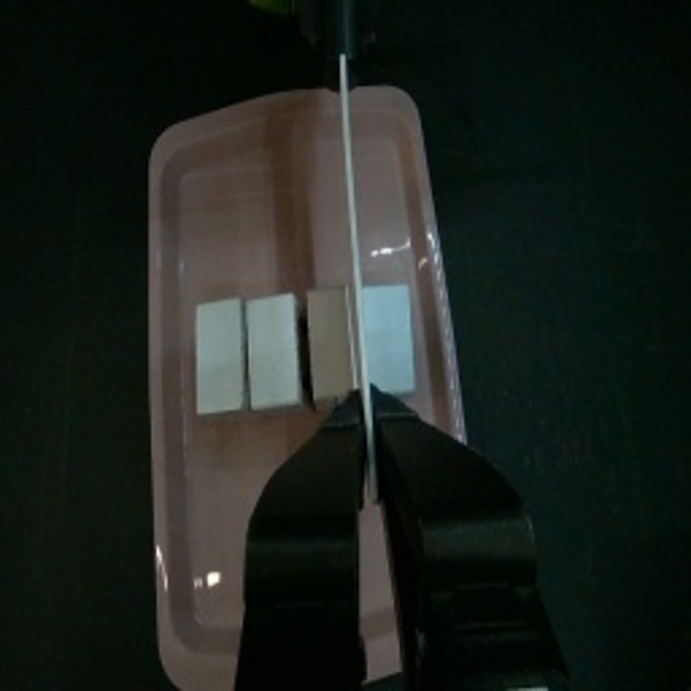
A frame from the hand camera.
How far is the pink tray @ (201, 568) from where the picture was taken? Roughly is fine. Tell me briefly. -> 8 inches.
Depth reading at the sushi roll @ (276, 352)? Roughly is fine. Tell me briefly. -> I'd estimate 7 inches.
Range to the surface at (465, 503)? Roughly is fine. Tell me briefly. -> I'd estimate 3 inches.
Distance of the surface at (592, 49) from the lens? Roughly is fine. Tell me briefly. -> It's 10 inches away.
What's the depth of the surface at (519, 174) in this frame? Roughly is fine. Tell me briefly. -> 9 inches, roughly.
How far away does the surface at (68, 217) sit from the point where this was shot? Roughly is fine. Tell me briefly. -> Roughly 10 inches.
